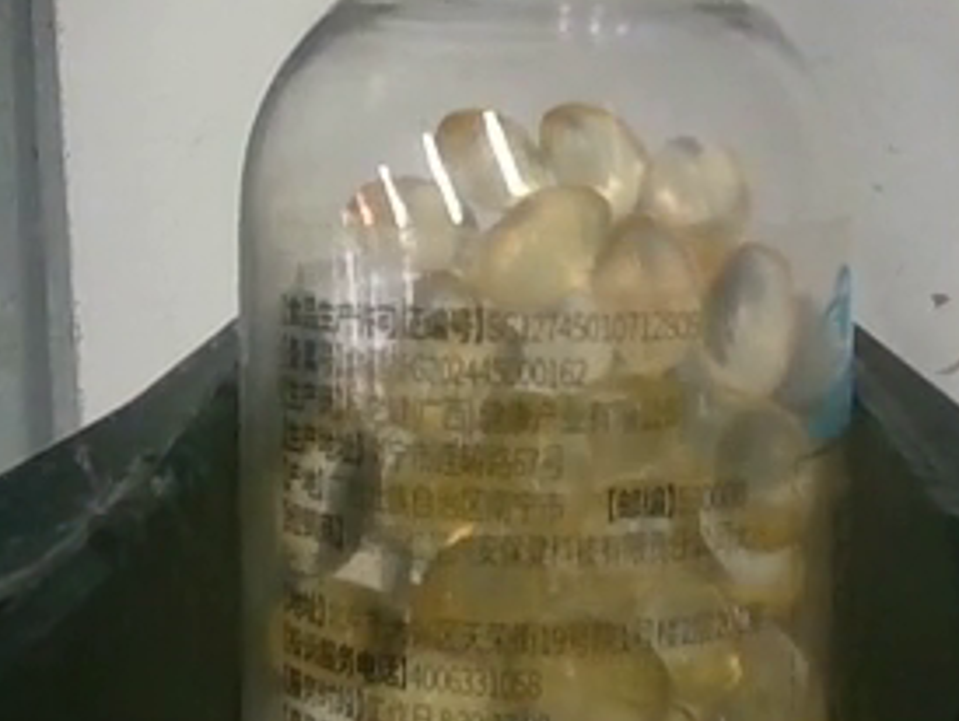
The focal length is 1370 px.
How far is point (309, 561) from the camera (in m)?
0.10
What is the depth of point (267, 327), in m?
0.10
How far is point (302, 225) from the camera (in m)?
0.10
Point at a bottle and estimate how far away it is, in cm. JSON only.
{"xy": [544, 278], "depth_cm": 9.2}
